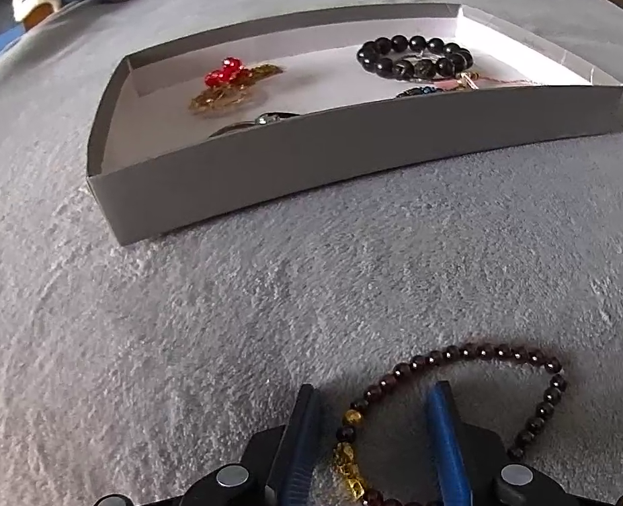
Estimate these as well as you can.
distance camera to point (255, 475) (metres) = 0.079
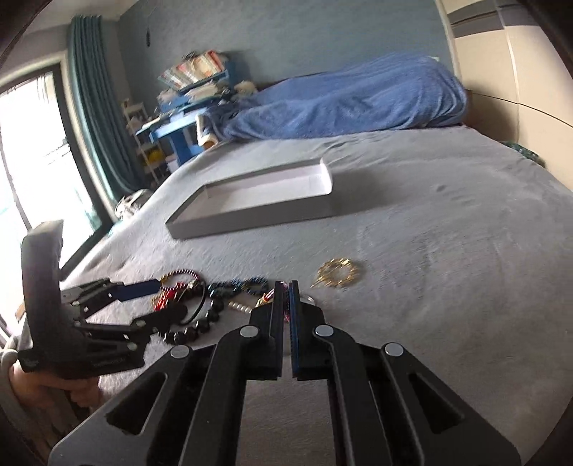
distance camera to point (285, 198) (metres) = 0.403
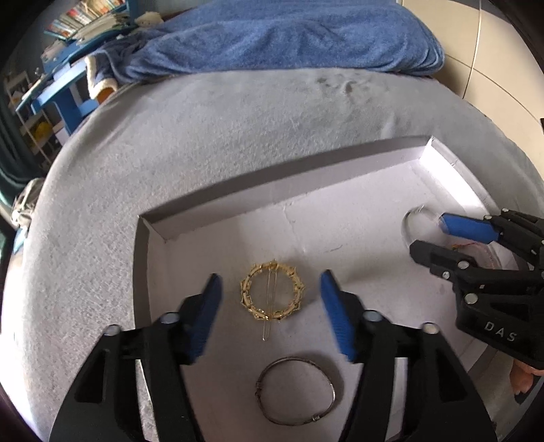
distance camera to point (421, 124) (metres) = 0.270
